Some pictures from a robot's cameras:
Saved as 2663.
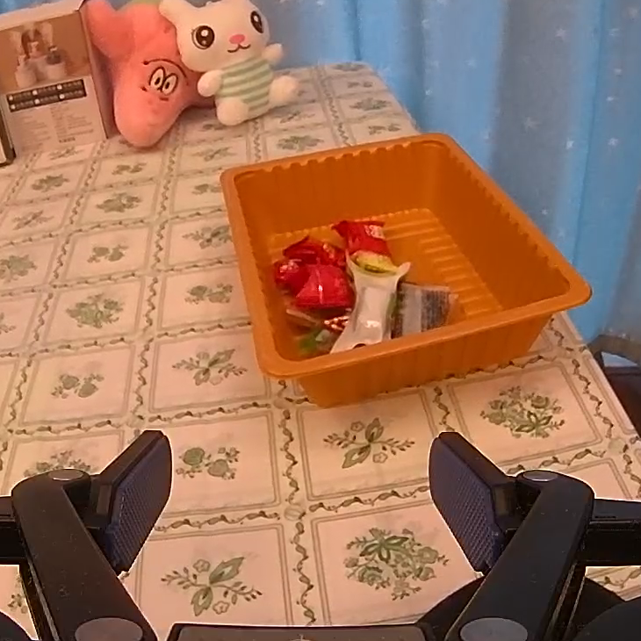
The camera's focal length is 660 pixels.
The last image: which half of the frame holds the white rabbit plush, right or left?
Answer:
Left
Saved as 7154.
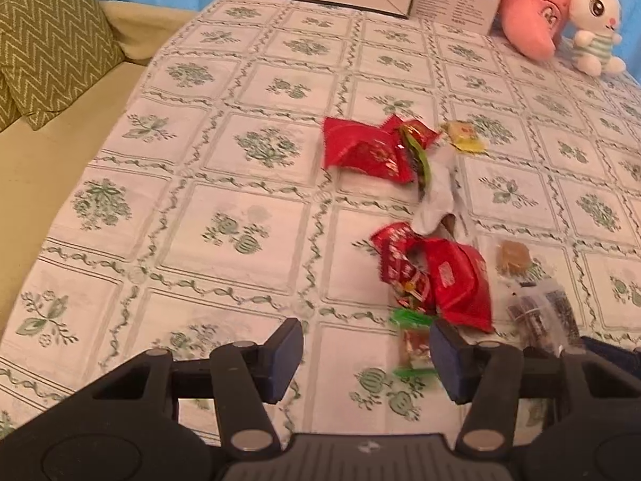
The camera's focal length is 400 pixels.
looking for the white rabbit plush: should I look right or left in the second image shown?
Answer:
Right
